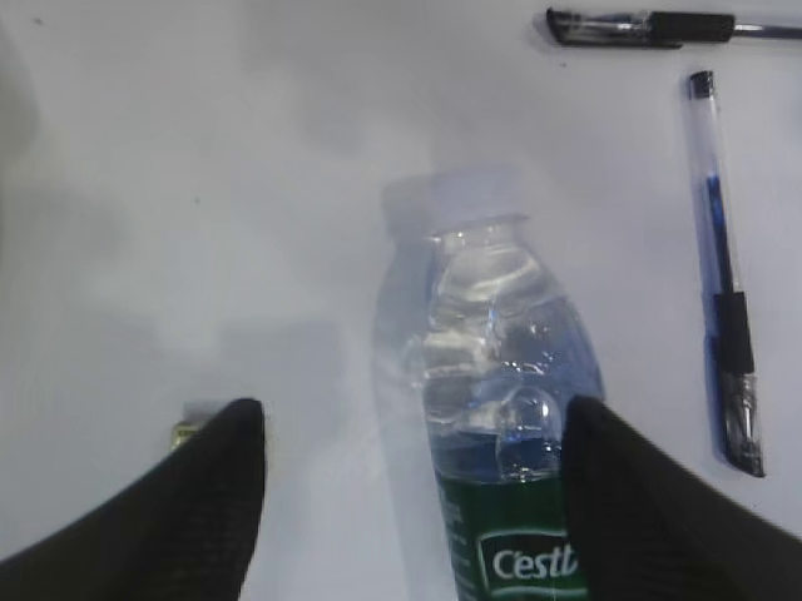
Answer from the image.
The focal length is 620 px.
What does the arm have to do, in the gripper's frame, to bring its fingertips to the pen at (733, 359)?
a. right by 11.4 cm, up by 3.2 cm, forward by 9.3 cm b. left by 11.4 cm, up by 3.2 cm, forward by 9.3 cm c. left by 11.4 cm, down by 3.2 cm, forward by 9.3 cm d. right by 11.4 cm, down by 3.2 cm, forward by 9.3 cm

d

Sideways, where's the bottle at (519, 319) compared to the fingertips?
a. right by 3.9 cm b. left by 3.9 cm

a

